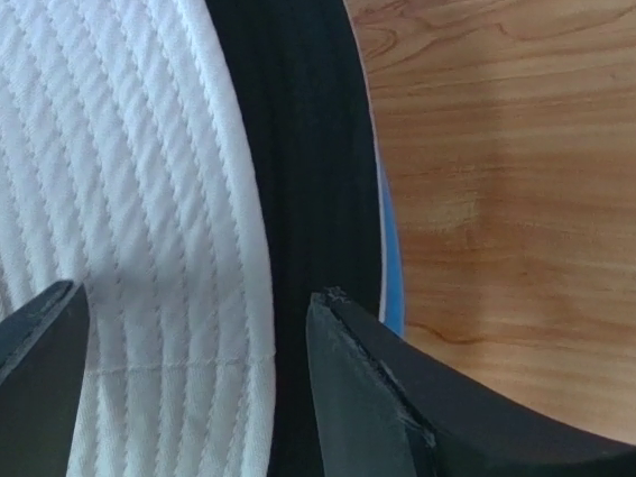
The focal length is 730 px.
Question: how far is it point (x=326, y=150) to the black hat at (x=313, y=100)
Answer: 1.2 cm

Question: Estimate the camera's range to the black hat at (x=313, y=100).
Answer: 16.2 cm

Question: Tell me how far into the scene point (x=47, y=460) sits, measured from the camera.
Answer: 11.1 cm

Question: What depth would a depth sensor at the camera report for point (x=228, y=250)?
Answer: 14.4 cm

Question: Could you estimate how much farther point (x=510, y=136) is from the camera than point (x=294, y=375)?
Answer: 10.9 cm

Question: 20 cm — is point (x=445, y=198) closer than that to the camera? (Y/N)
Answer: N

